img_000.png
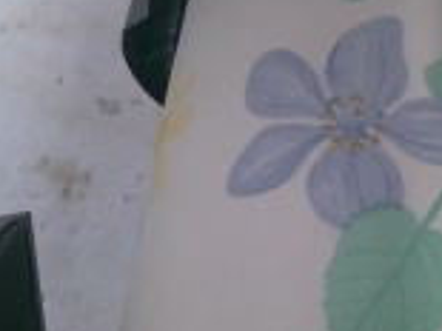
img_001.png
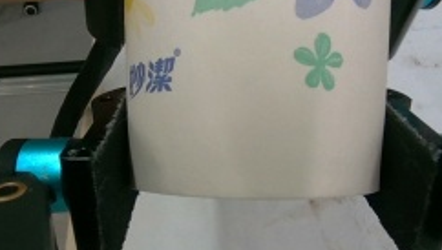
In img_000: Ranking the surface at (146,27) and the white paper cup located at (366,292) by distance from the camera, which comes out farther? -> The surface at (146,27), it's more distant.
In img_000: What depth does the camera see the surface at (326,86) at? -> 2.4 inches or so.
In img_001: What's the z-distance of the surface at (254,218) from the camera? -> Around 9.5 inches.
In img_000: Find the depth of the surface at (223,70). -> Maybe 2.6 inches.
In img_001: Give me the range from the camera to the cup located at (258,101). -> 3.0 inches from the camera.
